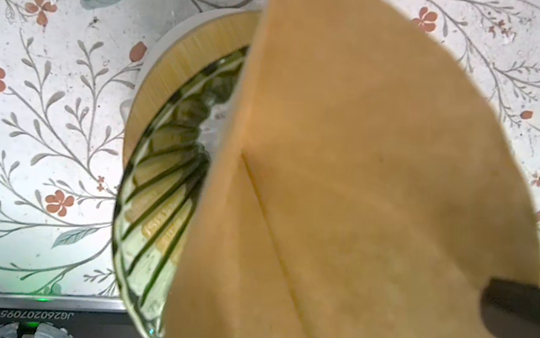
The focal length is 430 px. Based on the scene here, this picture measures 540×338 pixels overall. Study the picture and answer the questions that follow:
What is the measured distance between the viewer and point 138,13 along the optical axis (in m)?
0.221

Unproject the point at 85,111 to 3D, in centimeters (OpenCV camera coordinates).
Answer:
(-10.5, -3.1, 23.1)

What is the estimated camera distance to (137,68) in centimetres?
23.1

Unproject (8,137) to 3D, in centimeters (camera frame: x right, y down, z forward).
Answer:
(-14.8, -1.6, 22.5)

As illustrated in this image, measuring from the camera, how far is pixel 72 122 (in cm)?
23.1

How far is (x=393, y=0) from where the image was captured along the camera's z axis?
254 mm

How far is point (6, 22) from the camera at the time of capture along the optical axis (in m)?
0.205

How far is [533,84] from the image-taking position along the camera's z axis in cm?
29.4

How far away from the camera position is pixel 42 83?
22.0 cm

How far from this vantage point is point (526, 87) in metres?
0.293

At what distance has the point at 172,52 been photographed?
141 millimetres
